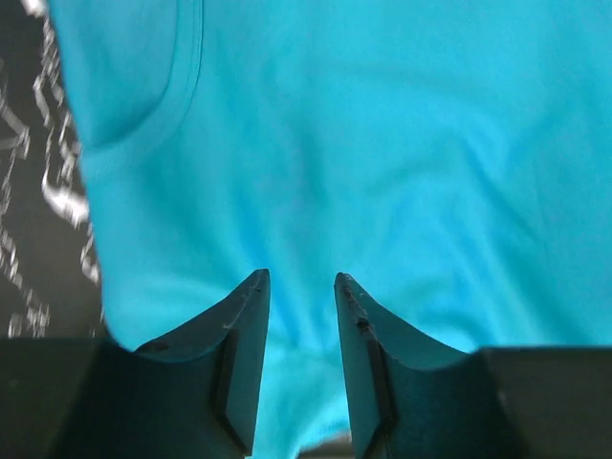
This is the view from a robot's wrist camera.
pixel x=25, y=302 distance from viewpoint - 9 inches
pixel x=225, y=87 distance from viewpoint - 8 inches
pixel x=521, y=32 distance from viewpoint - 8 inches
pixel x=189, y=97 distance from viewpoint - 8 inches
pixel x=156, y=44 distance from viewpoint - 7 inches
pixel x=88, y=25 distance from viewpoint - 7 inches
